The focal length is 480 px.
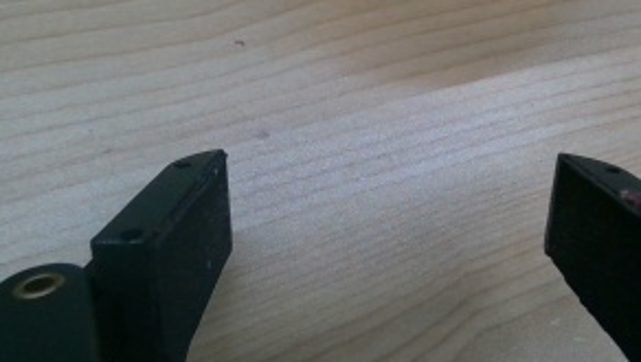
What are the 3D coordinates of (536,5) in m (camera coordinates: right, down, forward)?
(0.074, -0.060, 0.156)

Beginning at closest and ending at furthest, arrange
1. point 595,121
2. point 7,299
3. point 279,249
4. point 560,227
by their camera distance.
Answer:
point 7,299 → point 560,227 → point 279,249 → point 595,121

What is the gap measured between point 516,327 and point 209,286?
0.072 m

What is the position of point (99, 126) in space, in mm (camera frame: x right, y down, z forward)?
(-55, -14, 122)

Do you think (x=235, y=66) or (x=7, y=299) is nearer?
(x=7, y=299)

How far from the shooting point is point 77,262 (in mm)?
108

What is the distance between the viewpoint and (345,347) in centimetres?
10.7

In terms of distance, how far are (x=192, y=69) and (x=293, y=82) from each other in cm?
2.8

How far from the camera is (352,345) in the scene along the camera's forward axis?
0.107 metres

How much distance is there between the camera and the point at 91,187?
0.378 feet

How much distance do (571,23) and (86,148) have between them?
0.505ft

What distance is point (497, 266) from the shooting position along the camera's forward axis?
118 mm

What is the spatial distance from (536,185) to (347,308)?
0.205ft

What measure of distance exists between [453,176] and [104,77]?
9.6cm

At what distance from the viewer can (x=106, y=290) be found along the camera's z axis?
68 millimetres

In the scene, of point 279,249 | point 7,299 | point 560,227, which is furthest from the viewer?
point 279,249

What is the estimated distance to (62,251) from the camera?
109 mm

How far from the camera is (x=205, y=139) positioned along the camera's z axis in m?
0.123

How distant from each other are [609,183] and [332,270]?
6.1cm

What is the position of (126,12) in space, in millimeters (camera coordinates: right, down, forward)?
(-55, -49, 136)

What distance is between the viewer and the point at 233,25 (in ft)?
0.455

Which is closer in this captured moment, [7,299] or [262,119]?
[7,299]

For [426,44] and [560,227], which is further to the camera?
[426,44]
